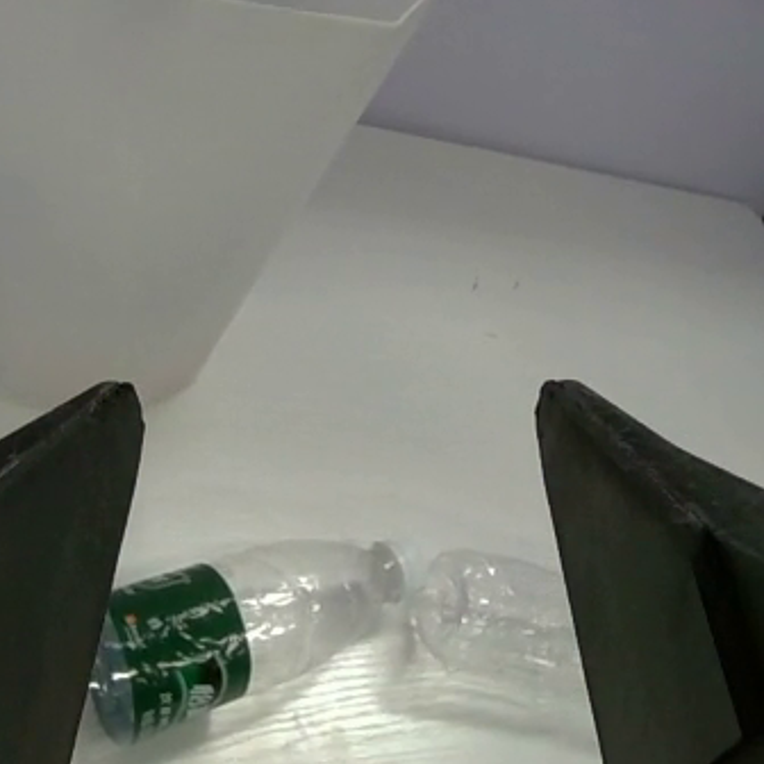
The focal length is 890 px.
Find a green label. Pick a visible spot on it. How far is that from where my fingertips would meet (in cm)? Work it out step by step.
Where the fingertips would meet: pixel (335, 396), depth ≈ 14.9 cm
Green label: pixel (178, 621), depth ≈ 37.2 cm
Ahead = object depth - fingertip depth = 37.2 - 14.9 = 22.3 cm
Right of the fingertips ≈ -7.5 cm
Down from the fingertips ≈ 11.9 cm
Straight-line distance = sqrt(ahead^2 + right^2 + down^2) = sqrt(22.3^2 + (-7.5)^2 + 11.9^2) = 26.4 cm
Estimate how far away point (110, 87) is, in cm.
30.7
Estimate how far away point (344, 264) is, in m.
0.667
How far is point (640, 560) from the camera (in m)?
0.095
